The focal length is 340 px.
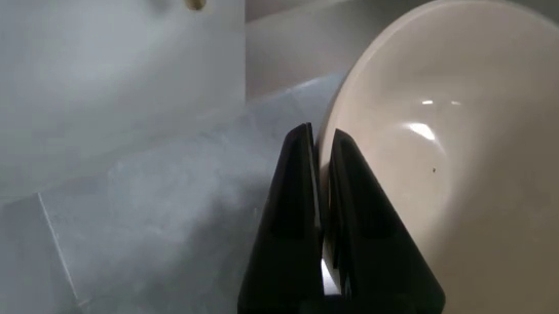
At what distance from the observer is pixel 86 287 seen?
0.67 metres

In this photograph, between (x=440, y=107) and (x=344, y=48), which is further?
(x=344, y=48)

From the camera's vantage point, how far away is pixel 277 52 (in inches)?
25.06

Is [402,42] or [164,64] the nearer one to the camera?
[402,42]

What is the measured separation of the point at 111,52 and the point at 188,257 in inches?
20.90

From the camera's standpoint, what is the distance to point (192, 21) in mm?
260

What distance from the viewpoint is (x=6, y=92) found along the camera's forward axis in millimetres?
258

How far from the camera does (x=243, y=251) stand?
719mm

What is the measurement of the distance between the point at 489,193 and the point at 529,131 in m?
0.04

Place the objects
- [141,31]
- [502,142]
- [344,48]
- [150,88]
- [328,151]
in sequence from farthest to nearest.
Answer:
[344,48]
[150,88]
[141,31]
[502,142]
[328,151]

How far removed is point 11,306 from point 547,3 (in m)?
0.90

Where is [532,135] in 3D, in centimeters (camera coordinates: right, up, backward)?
(12.1, 1.0, -15.4)

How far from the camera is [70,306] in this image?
656mm

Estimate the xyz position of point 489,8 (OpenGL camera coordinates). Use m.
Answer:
(0.080, 0.057, -0.123)

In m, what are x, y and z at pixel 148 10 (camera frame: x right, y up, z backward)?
(-0.087, 0.097, -0.225)

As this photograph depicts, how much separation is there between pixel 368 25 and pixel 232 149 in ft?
1.24

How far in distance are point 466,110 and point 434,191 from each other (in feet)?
0.14

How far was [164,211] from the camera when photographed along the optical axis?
69.1cm

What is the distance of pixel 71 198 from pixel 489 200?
0.71 metres

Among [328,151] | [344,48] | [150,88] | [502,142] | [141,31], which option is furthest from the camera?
[344,48]

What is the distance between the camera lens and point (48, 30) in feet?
0.68

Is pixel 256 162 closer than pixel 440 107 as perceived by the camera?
No

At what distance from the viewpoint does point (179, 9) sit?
0.24m
